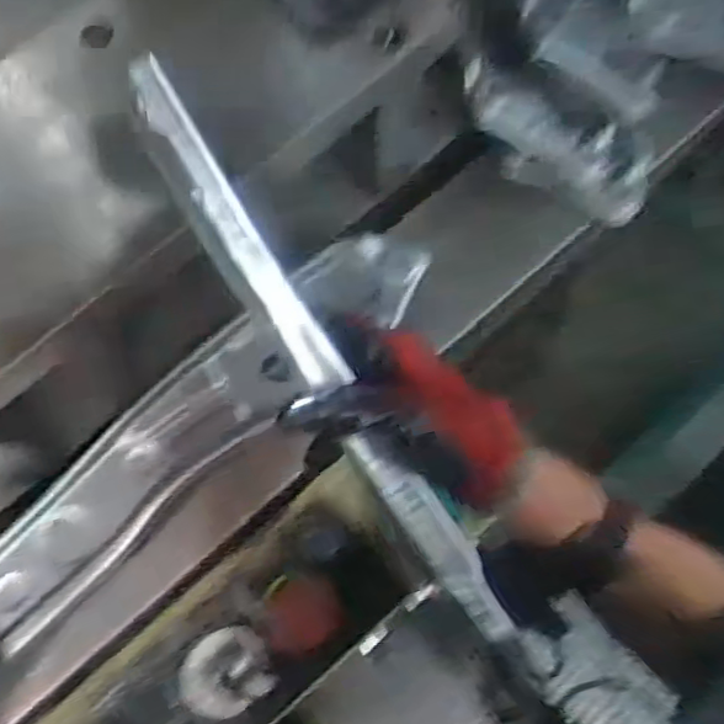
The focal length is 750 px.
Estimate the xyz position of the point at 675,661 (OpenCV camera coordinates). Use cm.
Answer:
(18.3, 17.5, 43.8)

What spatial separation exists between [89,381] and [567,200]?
0.417 m

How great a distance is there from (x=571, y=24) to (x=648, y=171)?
0.595ft

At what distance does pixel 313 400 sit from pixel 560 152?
1.155 ft

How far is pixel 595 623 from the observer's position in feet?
1.486

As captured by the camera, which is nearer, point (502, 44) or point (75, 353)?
point (75, 353)

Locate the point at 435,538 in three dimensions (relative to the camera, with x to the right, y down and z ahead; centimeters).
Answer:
(4.0, 9.6, 41.0)

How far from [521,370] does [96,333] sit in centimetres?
46.9

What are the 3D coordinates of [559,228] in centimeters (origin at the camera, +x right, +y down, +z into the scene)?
(17.7, -12.0, 66.9)

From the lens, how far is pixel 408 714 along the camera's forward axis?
0.689m

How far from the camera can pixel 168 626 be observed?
2.129 ft

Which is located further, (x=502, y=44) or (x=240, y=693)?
(x=502, y=44)

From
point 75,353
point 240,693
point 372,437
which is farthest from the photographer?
point 240,693

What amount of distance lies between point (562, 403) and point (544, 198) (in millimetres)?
262

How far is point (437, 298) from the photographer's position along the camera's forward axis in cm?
92.3

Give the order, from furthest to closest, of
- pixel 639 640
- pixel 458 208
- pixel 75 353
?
pixel 458 208 > pixel 75 353 > pixel 639 640

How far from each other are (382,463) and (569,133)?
33.8cm

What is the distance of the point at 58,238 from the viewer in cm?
50.5

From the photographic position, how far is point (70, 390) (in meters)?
0.561

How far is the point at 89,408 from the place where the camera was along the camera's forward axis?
0.570 m

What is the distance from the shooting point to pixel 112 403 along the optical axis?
0.568 meters

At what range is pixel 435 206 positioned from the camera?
0.861m

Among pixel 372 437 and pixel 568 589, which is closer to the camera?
pixel 372 437
